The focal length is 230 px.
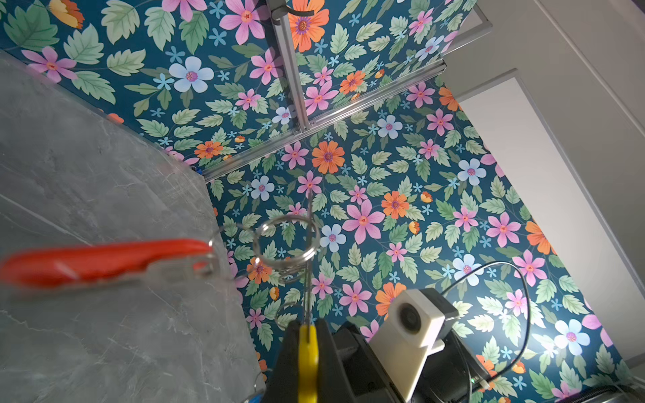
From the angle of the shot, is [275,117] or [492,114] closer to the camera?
[275,117]

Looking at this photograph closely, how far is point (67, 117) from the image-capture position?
0.369m

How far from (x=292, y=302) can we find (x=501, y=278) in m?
0.646

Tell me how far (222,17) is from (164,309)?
51.1cm

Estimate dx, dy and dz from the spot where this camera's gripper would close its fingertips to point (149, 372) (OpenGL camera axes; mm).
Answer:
(-236, -184, -240)

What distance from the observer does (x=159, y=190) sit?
1.713 feet

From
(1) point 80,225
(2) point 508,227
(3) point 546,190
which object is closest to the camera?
(1) point 80,225

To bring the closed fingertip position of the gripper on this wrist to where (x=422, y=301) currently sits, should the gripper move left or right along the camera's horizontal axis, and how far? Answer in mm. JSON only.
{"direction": "right", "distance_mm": 96}

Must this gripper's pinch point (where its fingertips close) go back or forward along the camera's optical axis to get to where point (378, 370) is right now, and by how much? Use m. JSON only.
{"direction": "forward", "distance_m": 0.105}

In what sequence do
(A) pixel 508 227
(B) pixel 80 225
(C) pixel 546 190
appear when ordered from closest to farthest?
(B) pixel 80 225
(A) pixel 508 227
(C) pixel 546 190

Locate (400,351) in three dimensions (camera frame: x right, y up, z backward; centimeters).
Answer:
(8.1, -12.3, -20.1)

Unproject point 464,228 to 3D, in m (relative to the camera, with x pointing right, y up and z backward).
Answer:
(0.496, -0.075, -0.719)

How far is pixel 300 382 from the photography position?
6.2 centimetres

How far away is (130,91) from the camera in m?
0.463

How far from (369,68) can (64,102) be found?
0.717m

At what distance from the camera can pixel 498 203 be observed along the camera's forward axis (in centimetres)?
72.3

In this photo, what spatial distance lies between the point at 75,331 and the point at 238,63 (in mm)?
520

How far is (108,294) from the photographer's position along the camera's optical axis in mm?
321

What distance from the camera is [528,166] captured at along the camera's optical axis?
32.02 inches

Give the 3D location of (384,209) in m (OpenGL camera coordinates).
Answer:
(0.254, -0.019, -0.760)

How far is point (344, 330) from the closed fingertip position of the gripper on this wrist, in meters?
0.169

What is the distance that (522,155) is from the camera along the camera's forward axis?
82.0 cm

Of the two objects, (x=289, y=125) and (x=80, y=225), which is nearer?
(x=80, y=225)

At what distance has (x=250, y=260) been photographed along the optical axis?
2.541 ft

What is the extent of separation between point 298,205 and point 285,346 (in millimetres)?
719

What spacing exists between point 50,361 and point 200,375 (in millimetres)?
249

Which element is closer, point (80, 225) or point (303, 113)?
point (80, 225)
